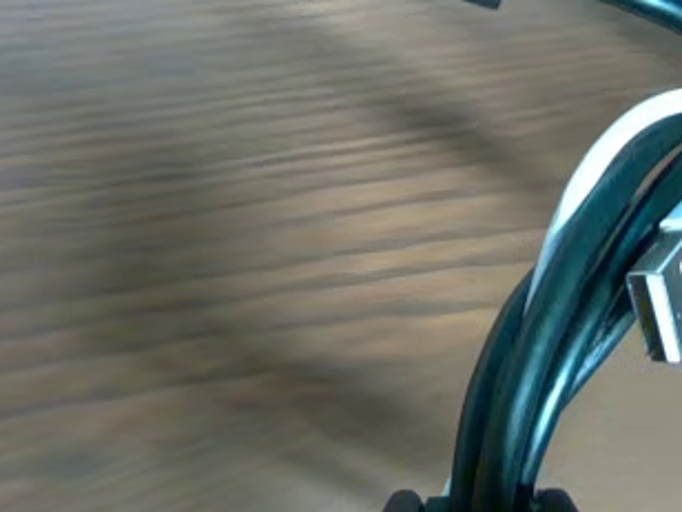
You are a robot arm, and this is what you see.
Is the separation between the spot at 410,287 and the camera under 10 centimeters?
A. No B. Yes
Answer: A
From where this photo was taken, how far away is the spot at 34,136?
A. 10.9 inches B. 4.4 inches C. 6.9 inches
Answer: A
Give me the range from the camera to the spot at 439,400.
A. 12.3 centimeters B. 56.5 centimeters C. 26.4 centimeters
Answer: C
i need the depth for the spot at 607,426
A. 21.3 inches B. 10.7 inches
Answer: B
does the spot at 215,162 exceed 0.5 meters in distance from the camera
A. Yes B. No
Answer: B
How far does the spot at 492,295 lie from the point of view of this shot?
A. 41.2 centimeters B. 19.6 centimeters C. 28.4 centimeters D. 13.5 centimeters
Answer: C
